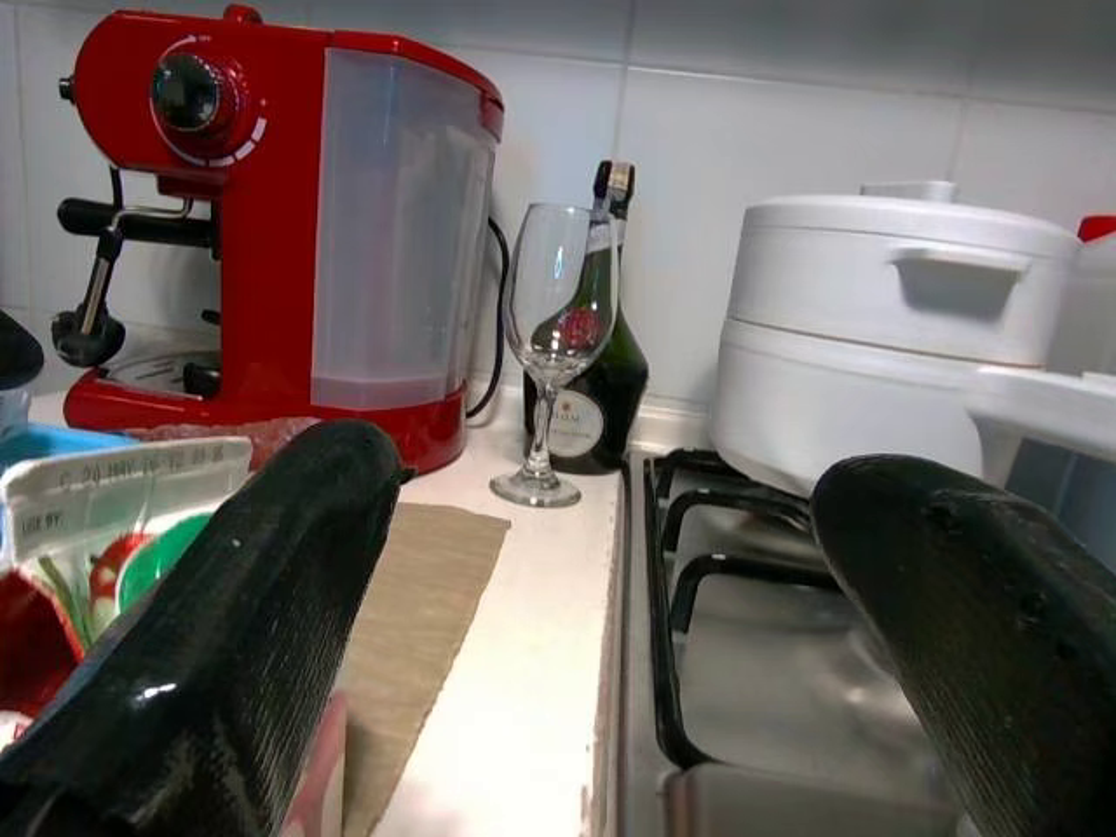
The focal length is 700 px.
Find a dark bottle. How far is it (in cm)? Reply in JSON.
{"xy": [598, 401], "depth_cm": 52.4}
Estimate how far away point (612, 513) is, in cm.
47.2
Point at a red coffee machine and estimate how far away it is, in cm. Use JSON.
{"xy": [339, 149], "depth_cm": 41.8}
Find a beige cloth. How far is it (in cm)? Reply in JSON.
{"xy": [436, 565], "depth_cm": 35.7}
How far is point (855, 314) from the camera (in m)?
0.377
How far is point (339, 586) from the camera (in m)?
0.080
